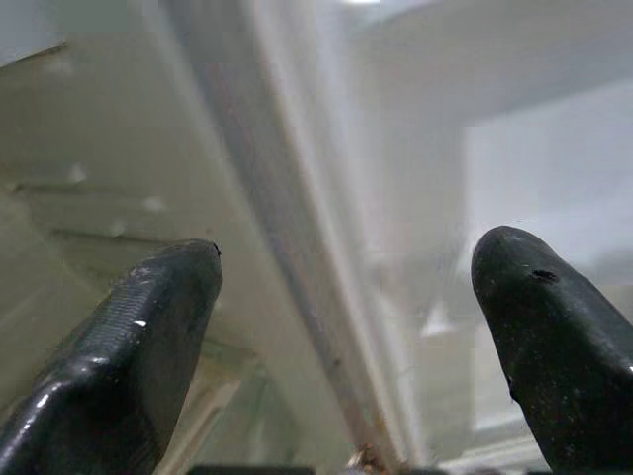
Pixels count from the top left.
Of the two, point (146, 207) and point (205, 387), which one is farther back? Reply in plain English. Point (205, 387), it's more distant.
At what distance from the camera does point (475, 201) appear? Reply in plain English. 0.297 metres, roughly.
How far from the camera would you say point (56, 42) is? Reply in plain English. 0.265 metres.
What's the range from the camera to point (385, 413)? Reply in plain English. Roughly 0.444 metres.
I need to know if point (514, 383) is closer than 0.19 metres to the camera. yes
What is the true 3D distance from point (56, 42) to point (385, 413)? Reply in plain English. 0.450 metres
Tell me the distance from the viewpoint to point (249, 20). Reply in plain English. Close to 0.206 metres.
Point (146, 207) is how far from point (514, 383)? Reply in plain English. It's about 0.356 metres.
